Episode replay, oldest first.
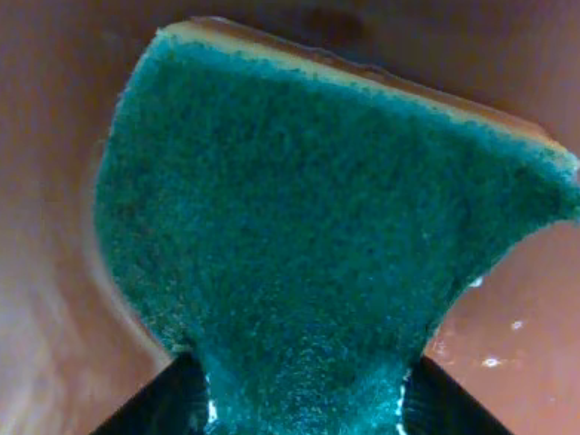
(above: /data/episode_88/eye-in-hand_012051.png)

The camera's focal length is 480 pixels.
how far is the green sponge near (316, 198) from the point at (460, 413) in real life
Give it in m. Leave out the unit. 0.04
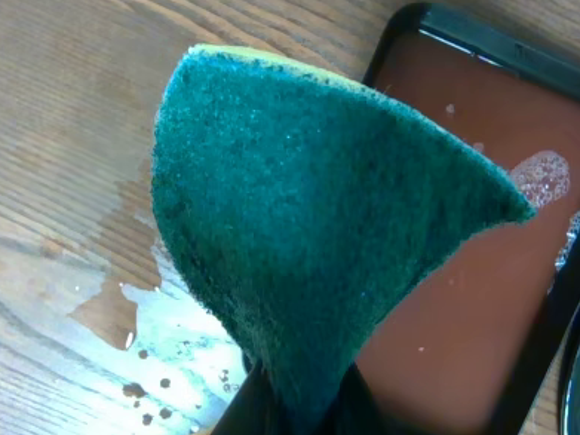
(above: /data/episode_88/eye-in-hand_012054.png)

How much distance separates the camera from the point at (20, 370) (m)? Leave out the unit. 0.36
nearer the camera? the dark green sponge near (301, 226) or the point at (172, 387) dark green sponge near (301, 226)
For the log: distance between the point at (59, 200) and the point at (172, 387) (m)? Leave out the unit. 0.16
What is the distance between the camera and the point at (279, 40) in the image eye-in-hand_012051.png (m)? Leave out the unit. 0.08
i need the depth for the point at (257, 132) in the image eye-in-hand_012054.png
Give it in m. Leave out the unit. 0.07
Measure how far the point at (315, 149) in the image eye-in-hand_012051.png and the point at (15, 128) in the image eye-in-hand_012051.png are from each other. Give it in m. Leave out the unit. 0.05
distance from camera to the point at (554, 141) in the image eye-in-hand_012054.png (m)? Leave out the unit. 0.33
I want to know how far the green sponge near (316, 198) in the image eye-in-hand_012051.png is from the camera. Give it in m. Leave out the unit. 0.08
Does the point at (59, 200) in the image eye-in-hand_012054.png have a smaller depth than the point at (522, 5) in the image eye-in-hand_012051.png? Nope.
